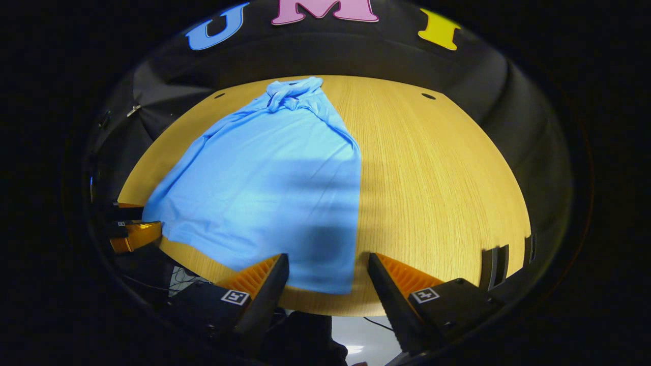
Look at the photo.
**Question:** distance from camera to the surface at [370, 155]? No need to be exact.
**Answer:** 197 mm.

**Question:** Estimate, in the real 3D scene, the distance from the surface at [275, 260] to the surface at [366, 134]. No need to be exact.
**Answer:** 214 mm.

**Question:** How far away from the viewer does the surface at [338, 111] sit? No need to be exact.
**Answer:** 277 mm.

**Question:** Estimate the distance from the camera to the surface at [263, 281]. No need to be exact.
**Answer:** 88 mm.

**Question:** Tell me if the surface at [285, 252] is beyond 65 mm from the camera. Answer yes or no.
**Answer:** Yes.

